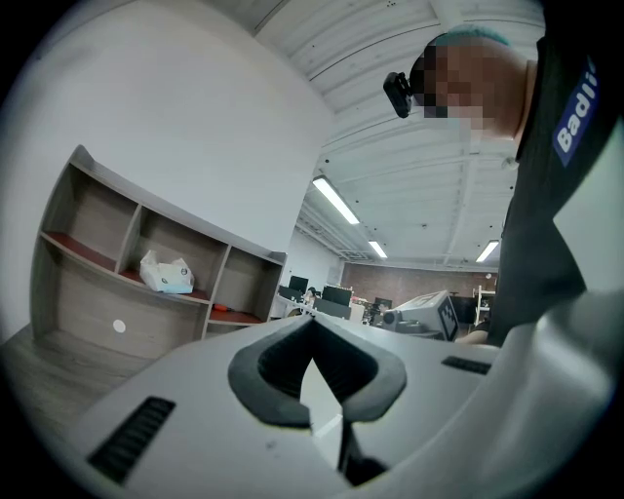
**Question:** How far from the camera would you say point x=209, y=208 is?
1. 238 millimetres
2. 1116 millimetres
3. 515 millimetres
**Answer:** 3

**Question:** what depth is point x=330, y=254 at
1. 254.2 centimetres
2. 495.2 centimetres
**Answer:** 2

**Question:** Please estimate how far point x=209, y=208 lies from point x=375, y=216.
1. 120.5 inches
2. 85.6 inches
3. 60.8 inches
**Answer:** 1

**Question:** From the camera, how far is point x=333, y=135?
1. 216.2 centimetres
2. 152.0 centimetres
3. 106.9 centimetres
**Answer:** 2

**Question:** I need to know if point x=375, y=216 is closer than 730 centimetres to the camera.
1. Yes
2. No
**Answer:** 1

